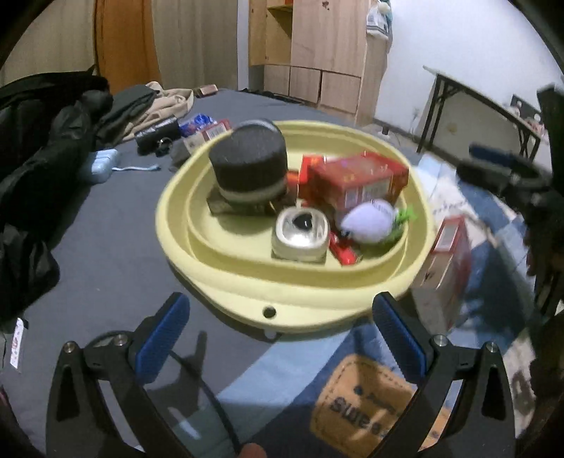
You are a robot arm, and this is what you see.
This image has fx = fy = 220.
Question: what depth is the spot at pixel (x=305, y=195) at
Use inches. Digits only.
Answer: 8.1

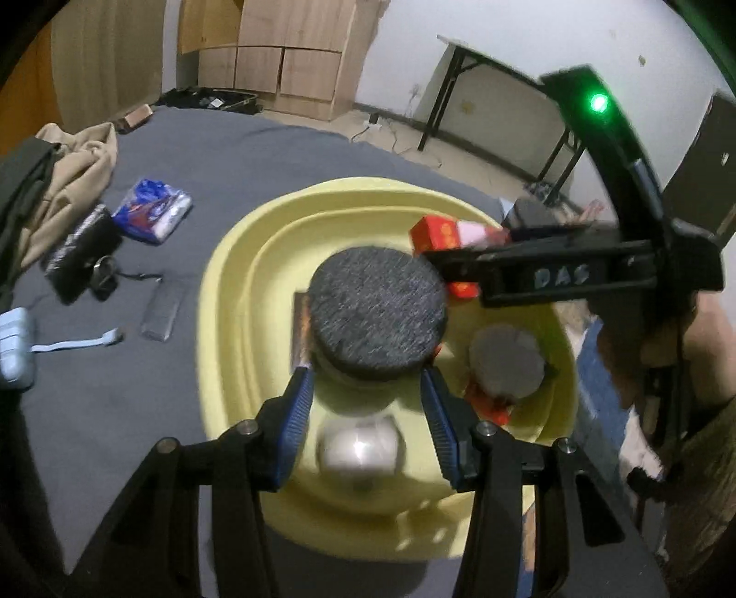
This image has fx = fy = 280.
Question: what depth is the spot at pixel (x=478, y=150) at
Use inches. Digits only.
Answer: 66.3

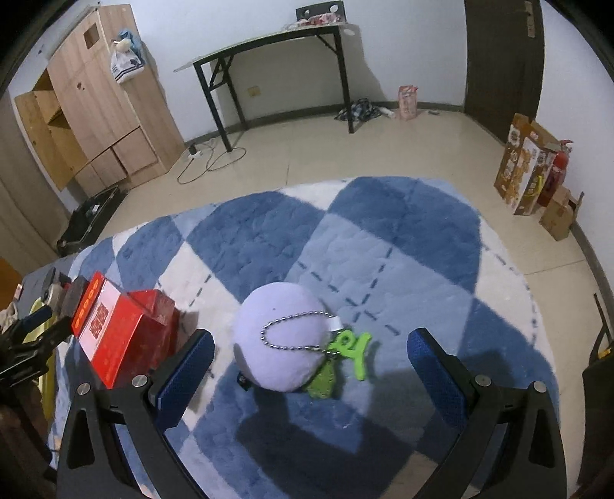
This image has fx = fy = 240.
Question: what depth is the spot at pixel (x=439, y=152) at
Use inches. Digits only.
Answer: 45.9

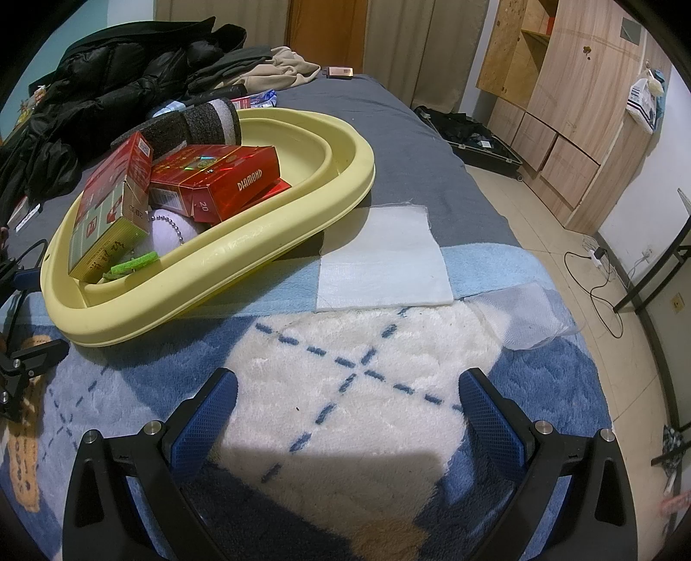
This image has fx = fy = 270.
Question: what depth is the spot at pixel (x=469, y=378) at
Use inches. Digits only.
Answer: 3.9

